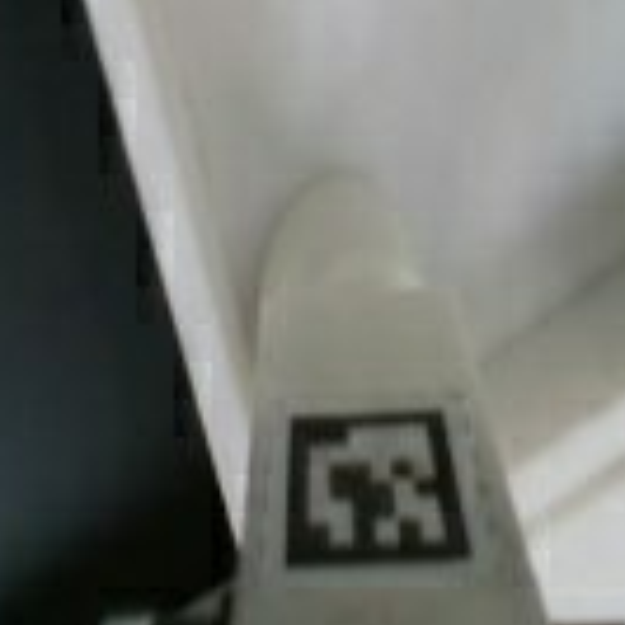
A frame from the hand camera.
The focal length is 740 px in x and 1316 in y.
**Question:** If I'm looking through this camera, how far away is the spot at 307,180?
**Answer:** 14.8 centimetres

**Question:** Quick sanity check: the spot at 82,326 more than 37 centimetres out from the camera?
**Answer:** no

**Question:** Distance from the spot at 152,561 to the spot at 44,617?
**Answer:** 2.4 centimetres

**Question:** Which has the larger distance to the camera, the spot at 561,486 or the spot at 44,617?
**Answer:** the spot at 44,617

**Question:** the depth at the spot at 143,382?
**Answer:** 15.6 centimetres

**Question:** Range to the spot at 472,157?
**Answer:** 15.1 centimetres

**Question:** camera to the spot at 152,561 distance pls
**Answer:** 16.5 centimetres

